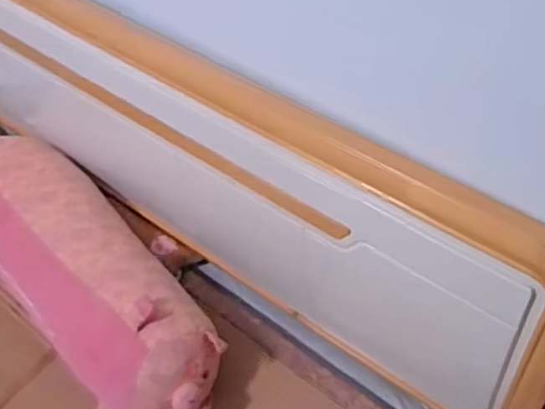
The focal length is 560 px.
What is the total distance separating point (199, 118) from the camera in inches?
46.11

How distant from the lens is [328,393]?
112.5 cm

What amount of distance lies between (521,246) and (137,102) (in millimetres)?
823

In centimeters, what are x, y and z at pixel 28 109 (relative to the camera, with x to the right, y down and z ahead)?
(-62.4, -25.7, 178.9)

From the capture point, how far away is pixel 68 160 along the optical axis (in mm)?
1489

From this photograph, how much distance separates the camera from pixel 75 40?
3.924 feet

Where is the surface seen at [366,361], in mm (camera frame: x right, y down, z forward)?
(202, 324, 1133)

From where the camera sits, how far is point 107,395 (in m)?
1.21

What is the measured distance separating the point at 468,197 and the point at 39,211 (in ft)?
3.21

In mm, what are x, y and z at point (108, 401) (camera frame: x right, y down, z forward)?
(-291, 386, 1205)

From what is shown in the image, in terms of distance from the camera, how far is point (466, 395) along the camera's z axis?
102.8 cm

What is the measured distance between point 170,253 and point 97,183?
260mm

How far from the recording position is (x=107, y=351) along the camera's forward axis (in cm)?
118.8

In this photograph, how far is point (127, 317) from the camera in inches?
43.71

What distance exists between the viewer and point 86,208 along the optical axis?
1.34 meters
